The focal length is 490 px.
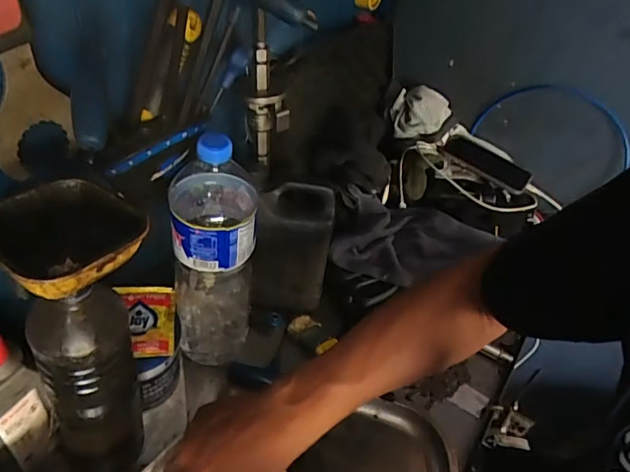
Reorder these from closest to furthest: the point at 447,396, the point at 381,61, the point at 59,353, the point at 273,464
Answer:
the point at 59,353 < the point at 273,464 < the point at 447,396 < the point at 381,61

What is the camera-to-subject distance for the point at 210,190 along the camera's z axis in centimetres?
51.7

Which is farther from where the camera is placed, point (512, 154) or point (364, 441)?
point (512, 154)

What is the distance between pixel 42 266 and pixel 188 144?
0.662ft

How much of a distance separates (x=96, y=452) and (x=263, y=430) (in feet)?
0.569

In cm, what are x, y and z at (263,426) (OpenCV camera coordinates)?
(-4.3, 15.9, 40.3)

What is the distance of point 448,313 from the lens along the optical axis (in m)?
0.432

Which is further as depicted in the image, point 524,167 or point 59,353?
point 524,167

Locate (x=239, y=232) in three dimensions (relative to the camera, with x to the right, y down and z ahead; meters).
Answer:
(-0.072, -0.003, 0.466)

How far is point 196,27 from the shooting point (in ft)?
1.360

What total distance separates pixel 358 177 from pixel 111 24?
1.313 feet

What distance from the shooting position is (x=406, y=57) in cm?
85.2

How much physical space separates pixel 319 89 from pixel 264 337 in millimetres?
353

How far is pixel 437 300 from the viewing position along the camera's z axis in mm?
435

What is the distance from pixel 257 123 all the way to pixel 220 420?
0.340 meters

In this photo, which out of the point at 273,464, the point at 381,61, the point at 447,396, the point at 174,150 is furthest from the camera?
the point at 381,61

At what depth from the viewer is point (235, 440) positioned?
0.397 metres

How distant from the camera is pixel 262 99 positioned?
0.545 metres

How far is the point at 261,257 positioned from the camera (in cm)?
62.4

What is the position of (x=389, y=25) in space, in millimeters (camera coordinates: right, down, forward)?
(124, -356, 834)

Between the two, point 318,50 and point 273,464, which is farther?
point 318,50

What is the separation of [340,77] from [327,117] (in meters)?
0.065

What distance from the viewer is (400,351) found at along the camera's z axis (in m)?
0.429
